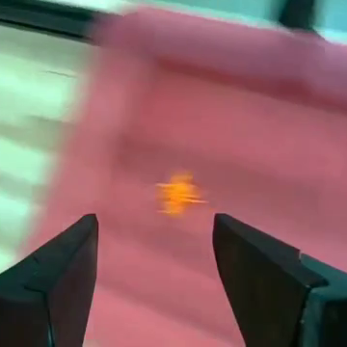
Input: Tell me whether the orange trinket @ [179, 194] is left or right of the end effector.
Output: right
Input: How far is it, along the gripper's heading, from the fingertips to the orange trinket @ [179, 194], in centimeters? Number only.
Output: 10.7
